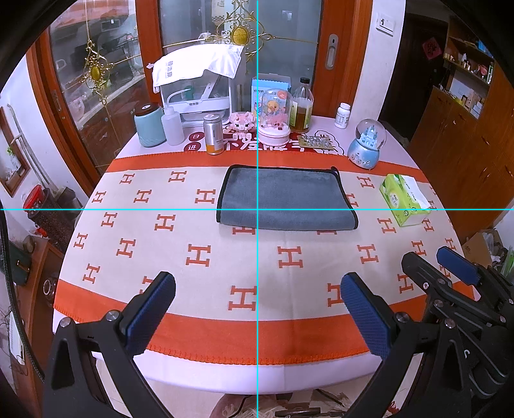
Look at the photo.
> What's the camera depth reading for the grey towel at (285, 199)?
43.5 cm
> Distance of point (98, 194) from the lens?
45.5 cm
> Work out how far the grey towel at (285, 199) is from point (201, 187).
20.4 cm
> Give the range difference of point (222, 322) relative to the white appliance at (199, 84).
-23.3 cm
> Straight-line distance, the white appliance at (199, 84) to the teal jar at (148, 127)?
21.8 cm
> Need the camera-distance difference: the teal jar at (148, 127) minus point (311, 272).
17.3 cm
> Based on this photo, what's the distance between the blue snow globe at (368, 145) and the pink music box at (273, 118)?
29.7 cm
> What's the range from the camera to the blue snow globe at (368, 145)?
49.1 cm
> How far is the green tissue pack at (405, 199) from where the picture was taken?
38.7 cm
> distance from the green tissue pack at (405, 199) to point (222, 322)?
48.8 cm
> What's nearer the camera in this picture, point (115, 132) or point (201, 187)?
Point (201, 187)
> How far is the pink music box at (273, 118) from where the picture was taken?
54.2 cm
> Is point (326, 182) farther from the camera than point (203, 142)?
Nope
